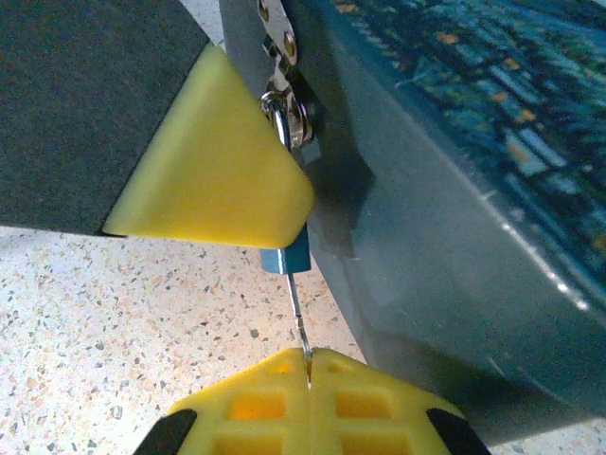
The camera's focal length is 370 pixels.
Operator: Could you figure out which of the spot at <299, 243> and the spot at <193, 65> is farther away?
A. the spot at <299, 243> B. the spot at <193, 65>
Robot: A
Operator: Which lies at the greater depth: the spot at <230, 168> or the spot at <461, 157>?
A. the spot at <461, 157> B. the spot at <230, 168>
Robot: B
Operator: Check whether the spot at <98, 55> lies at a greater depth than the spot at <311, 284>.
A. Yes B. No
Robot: B
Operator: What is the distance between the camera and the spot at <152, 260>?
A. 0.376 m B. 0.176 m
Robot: B
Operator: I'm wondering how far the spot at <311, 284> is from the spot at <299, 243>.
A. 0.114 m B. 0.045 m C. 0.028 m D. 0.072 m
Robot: D
